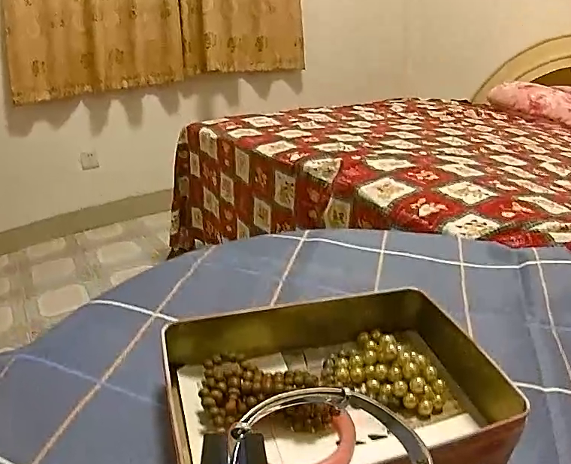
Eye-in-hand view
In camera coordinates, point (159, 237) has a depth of 2.10 m.
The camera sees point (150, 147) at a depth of 2.29 m.
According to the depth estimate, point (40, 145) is 1.96 m from the camera.
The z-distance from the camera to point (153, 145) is 2.30 m.
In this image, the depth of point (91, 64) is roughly 1.92 m.
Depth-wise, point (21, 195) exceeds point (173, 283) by 1.56 m.
